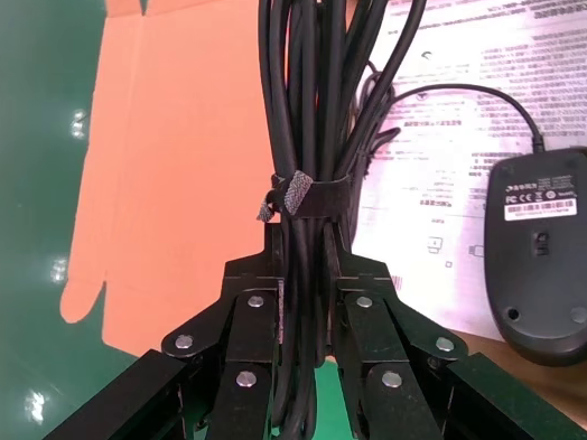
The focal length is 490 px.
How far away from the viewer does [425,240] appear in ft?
0.93

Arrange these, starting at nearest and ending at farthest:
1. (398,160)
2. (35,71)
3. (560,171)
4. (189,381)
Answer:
(189,381) → (560,171) → (398,160) → (35,71)

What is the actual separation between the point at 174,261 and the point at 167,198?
0.170 ft

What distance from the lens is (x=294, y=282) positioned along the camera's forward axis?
0.488 feet

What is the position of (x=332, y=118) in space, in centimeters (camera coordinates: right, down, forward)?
(1.1, -2.8, 13.8)

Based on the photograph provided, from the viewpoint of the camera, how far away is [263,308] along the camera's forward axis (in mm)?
120

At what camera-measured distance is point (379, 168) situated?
307 mm

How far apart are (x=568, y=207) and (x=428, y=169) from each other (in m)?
0.08

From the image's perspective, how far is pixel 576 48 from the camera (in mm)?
245

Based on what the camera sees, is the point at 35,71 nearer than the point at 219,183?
No

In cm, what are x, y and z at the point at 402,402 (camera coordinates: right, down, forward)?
(2.0, 3.4, 9.1)

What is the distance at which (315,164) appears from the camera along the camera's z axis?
142mm

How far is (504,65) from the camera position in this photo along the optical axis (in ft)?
0.87

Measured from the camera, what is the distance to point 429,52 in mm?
289

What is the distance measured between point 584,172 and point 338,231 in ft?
0.45

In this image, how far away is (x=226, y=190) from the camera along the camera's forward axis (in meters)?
0.35

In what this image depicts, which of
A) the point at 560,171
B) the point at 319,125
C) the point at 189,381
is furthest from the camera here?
the point at 560,171

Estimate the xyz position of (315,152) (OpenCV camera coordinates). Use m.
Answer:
(0.006, -0.019, 0.141)

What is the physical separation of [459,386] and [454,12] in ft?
0.79

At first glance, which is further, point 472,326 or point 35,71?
point 35,71

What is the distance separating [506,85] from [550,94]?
0.02m

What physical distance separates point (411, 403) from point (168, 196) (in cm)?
33.2

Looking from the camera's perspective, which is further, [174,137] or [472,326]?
[174,137]
